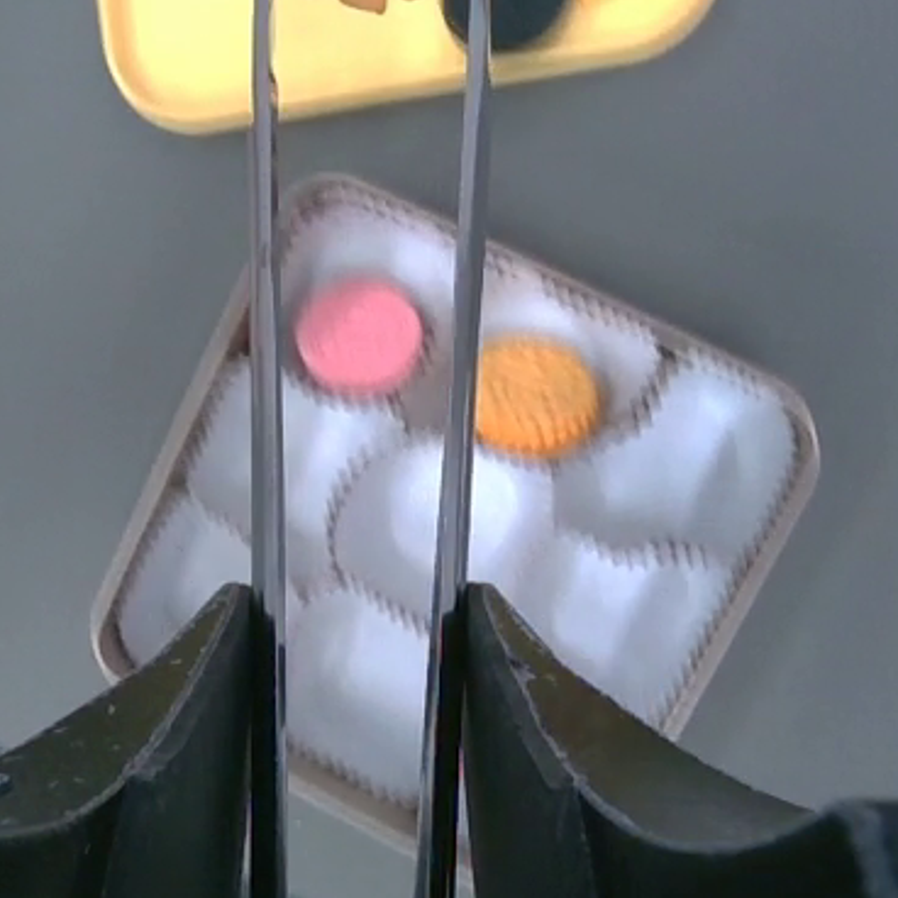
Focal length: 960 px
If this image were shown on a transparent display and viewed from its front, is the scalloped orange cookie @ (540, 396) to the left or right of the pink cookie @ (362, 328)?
right
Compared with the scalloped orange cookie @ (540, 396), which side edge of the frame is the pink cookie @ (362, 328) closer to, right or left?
left
